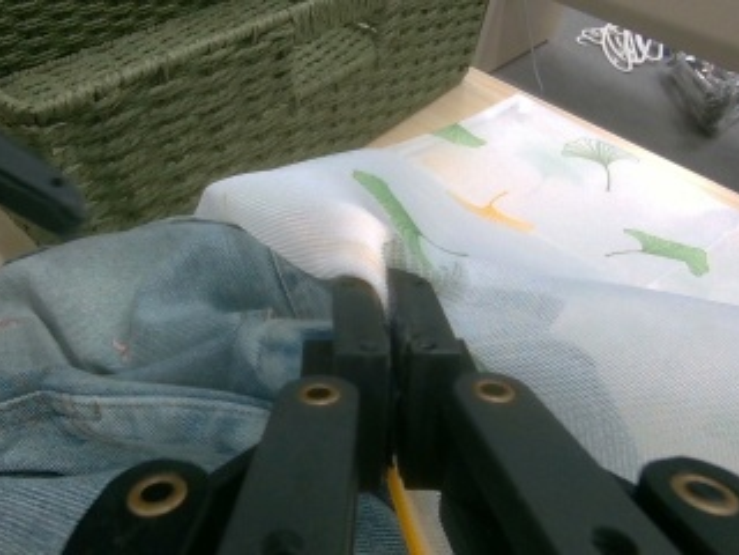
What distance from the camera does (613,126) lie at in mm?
1735

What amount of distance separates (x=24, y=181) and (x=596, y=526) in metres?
0.150

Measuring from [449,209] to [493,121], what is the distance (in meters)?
0.126

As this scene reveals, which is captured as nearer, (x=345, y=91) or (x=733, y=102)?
(x=345, y=91)

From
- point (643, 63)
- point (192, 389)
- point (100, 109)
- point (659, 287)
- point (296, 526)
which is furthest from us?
point (643, 63)

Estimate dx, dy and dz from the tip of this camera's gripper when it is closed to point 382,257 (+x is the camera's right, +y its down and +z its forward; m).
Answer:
(0.003, -0.012, 0.019)

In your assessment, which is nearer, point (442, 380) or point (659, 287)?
point (442, 380)

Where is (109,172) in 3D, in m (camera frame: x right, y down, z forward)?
(-0.118, -0.048, 0.219)

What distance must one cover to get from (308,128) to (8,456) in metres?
0.259

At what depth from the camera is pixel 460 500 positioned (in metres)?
0.071

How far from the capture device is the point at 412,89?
15.68 inches

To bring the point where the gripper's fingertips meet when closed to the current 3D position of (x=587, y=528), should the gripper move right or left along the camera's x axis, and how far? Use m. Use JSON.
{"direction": "right", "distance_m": 0.021}

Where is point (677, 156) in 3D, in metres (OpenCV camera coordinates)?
(0.980, -0.388, 1.670)

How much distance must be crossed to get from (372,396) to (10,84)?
446 mm

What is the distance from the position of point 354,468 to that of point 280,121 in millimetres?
265

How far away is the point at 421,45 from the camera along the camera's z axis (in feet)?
1.235

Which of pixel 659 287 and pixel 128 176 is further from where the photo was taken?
pixel 659 287

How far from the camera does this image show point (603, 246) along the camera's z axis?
13.63 inches

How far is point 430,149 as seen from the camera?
0.393 m

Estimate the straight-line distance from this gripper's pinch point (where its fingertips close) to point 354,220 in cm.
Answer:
3.6

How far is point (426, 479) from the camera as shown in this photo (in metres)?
0.081

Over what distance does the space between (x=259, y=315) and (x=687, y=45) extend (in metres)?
1.586

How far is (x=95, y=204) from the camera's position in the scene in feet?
0.733

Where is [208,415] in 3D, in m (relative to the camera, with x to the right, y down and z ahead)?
(-0.034, 0.029, 0.103)

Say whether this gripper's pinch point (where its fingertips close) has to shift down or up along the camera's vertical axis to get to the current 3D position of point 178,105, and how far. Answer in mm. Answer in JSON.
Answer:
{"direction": "up", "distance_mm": 87}

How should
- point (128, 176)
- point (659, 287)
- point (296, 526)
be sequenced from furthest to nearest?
point (659, 287) → point (128, 176) → point (296, 526)

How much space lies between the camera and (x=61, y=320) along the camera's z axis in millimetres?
124
